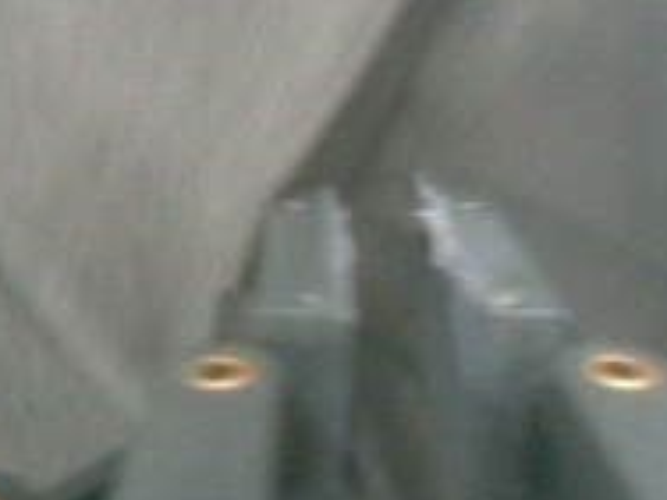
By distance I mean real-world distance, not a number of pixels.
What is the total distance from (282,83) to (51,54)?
47mm

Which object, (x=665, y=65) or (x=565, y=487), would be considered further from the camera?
(x=665, y=65)

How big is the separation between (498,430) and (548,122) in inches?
3.96

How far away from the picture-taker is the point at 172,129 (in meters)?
0.150

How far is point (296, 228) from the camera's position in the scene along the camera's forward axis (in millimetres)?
105

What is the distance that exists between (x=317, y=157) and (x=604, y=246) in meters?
0.060

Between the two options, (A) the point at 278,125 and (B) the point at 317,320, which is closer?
(B) the point at 317,320

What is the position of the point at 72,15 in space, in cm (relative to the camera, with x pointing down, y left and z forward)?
(-4.8, 5.4, 15.4)

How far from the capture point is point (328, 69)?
155mm

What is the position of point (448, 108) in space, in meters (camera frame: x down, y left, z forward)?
(-0.031, -0.025, 0.166)

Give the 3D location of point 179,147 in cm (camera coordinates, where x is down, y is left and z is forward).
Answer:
(-2.0, 3.0, 14.9)

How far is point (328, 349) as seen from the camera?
8.0 cm

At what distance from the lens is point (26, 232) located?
14.2 cm

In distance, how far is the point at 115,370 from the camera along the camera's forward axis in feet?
0.439

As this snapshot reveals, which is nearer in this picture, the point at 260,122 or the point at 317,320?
the point at 317,320

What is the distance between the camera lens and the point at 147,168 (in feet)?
0.483

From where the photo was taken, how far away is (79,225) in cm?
14.3

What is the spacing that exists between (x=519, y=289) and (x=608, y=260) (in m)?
0.079

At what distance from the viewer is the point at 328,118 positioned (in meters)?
0.153

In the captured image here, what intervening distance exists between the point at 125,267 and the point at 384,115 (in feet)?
0.206

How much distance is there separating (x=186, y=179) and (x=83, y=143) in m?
0.021
